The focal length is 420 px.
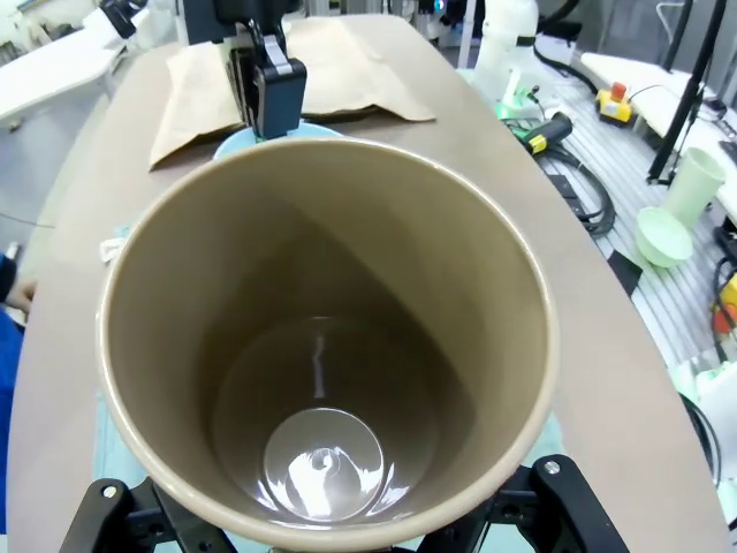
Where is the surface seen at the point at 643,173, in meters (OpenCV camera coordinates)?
(0.596, -0.237, 0.718)

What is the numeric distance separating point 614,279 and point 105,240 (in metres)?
0.532

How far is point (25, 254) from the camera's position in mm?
1518

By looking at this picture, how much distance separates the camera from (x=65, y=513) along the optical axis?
227 mm

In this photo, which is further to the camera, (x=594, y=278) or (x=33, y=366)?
(x=594, y=278)

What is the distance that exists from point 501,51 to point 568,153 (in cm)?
25.0

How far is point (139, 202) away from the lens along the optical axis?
1.400ft

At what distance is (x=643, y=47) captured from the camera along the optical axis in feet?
8.871

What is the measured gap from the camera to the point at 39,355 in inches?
12.10

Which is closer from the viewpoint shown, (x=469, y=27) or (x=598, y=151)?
(x=598, y=151)

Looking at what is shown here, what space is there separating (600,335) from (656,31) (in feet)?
13.252

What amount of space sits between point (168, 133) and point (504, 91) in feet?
2.191

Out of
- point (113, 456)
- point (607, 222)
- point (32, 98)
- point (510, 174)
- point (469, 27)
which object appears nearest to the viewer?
point (113, 456)

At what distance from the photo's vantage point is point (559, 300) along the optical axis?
351 millimetres

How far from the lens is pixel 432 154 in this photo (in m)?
0.475

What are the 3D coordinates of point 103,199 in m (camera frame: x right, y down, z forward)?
(-0.310, -0.104, 0.433)

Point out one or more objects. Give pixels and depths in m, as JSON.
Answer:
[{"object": "tumbler", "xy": [324, 381], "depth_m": 0.168}]

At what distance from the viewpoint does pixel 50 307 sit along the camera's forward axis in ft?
1.115
